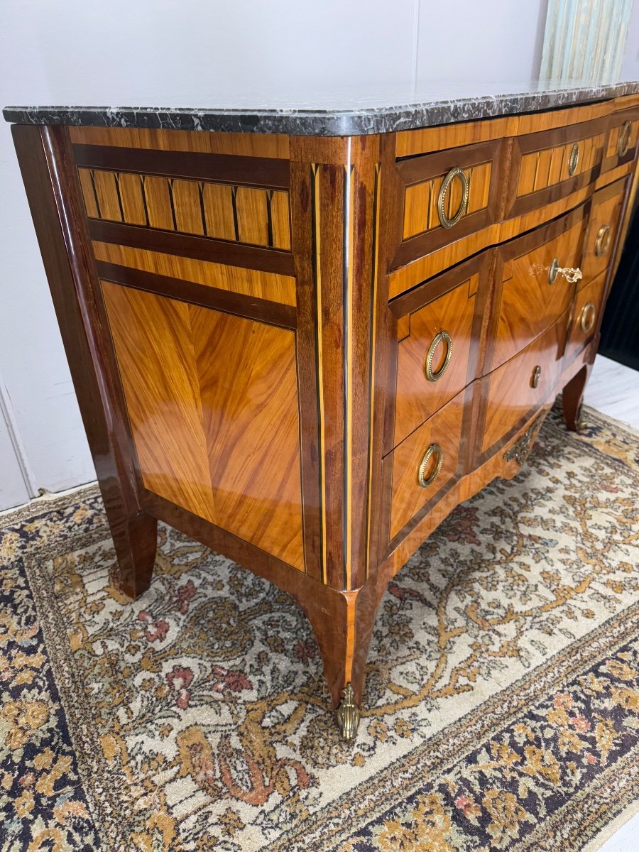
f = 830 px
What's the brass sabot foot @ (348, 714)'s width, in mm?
It measures about 35 mm.
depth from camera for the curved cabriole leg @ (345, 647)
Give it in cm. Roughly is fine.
114 cm from the camera.
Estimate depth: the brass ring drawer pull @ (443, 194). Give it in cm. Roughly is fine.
About 103 cm from the camera.
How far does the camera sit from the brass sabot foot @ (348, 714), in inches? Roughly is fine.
Approximately 47 in.
